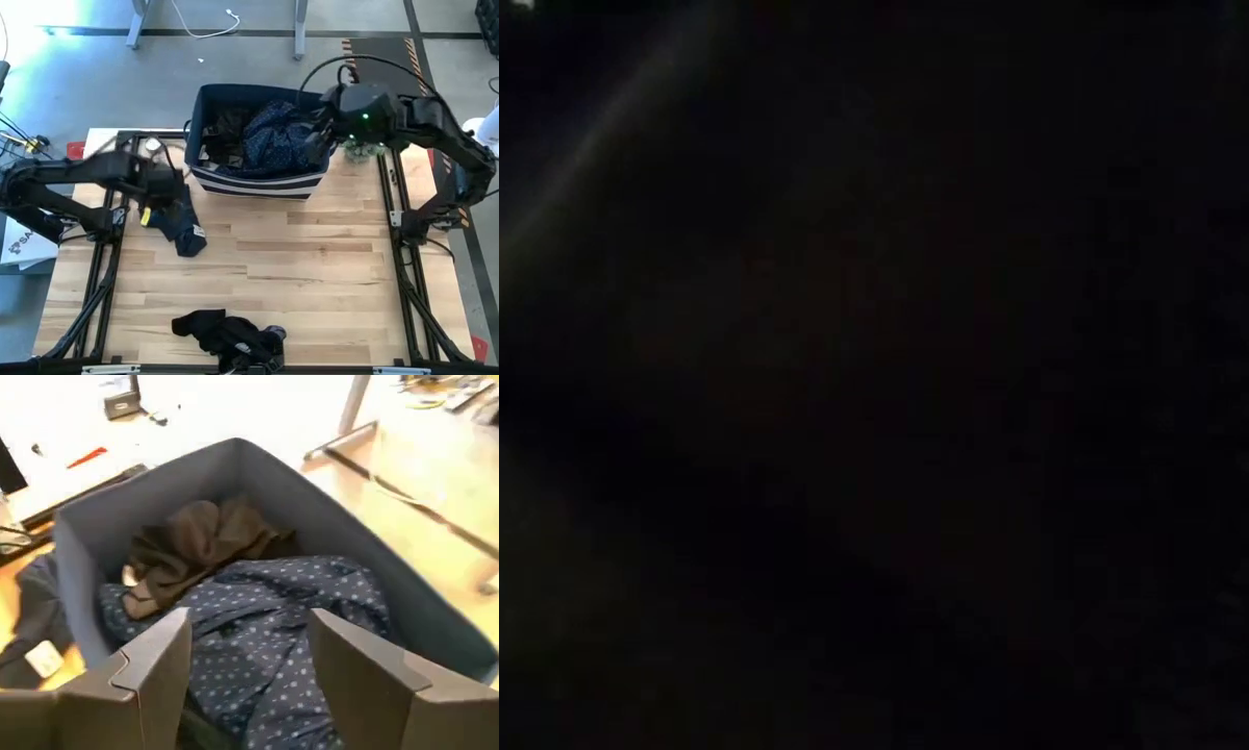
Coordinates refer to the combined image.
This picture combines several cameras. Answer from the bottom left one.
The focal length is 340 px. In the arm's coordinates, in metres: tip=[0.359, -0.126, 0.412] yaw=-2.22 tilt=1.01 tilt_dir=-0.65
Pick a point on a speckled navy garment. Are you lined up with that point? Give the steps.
Speckled navy garment: pixel (282, 631)
Spot straight below the gripper: (232, 741)
Offset right in the picture ≈ 0.048 m
Offset up in the picture ≈ 0.089 m
Picture right, in the arm's axes = (cos(yaw), sin(yaw)) = (cos(-2.22), sin(-2.22)) = (-0.605, -0.797)
Picture up, in the arm's axes = (-sin(yaw), cos(yaw)) = (0.797, -0.605)
Move = offset right * picture right + offset up * picture up = 0.048 * (-0.605, -0.797) + 0.089 * (0.797, -0.605) = (0.042, -0.092) m
Goal = tip + move = (0.359, -0.126) + (0.042, -0.092) = (0.401, -0.218) m
Length of the move = sqrt(0.042^2 + (-0.092)^2) = 0.101 m
Lined up (within 0.02 m)? 0.101 >= 0.02, so no
